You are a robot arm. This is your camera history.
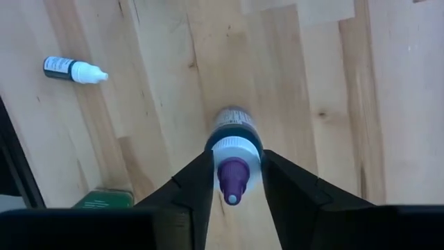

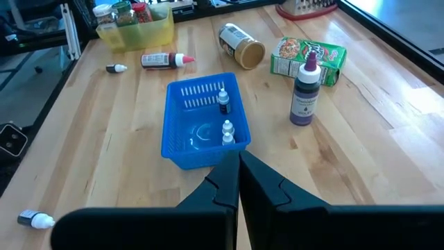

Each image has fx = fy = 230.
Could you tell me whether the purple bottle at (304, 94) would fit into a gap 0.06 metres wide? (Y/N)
Y
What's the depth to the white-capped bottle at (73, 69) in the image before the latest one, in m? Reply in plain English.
About 0.179 metres from the camera.
